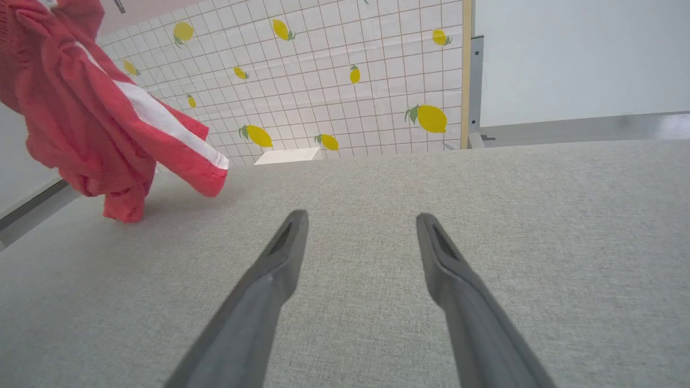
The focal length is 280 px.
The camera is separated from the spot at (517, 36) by 0.780 m.
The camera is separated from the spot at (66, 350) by 0.221 m.
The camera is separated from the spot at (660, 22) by 0.674 m.
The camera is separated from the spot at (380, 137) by 0.883 m.
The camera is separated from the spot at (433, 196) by 0.277 m.
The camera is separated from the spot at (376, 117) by 0.848 m.
